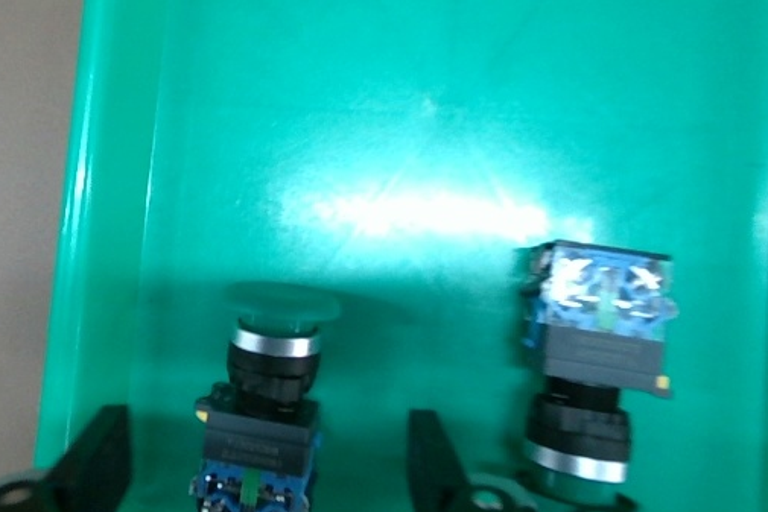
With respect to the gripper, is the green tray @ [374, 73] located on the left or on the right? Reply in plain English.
The green tray lies to the gripper's right.
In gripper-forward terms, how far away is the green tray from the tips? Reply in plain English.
The forward offset of the green tray from the gripper's fingertips along the gripper's pointing direction is 5.7 centimetres.
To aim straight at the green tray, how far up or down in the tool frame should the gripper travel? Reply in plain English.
In the end effector's frame, the green tray's up/down displacement from the approach line is 10.6 centimetres up.
